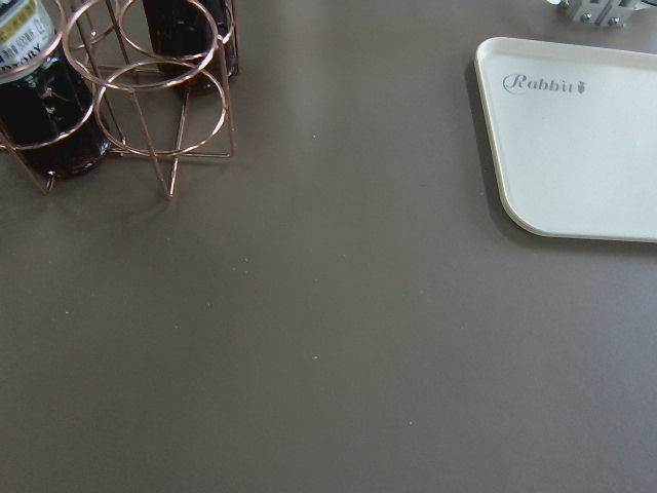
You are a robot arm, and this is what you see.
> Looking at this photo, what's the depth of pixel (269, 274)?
Approximately 13.6 inches.
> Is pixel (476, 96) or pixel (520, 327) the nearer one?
Pixel (520, 327).
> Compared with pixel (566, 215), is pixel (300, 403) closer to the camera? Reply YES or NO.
YES.
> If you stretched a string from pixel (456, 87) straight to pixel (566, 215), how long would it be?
Approximately 6.2 inches.
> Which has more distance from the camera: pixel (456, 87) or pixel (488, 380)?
Pixel (456, 87).
